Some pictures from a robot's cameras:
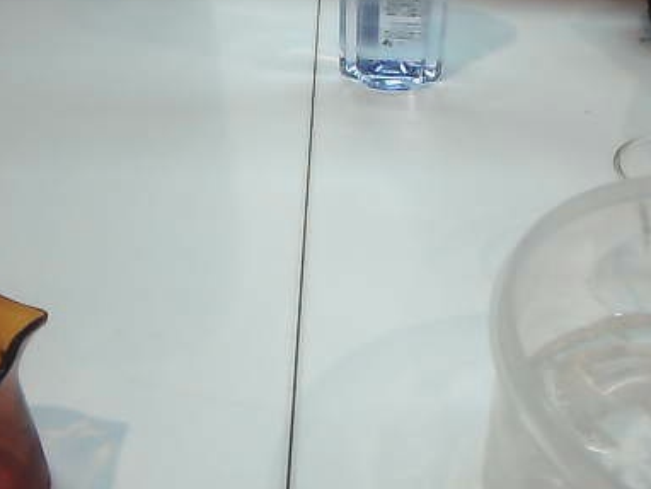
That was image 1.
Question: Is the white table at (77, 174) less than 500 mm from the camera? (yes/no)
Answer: Yes.

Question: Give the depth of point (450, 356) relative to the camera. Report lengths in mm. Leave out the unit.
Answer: 278

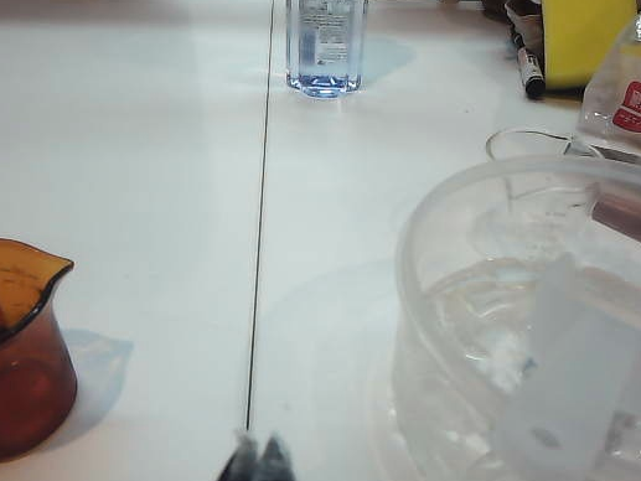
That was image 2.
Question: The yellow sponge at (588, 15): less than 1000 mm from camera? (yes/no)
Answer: Yes.

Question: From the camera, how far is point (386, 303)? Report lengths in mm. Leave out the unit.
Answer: 277

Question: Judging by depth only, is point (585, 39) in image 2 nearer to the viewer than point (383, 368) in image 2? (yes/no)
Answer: No.

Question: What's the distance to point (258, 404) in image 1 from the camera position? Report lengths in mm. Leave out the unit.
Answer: 260

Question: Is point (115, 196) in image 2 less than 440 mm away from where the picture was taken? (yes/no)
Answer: Yes.

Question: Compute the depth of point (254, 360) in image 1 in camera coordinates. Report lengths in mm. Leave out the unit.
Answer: 277

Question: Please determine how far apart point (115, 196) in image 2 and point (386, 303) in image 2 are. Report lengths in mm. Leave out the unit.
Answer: 173

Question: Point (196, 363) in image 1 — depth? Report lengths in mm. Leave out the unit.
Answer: 276

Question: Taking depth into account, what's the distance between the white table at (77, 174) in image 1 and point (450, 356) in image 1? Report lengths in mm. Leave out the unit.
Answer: 202

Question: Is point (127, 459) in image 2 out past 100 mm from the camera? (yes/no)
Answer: Yes.

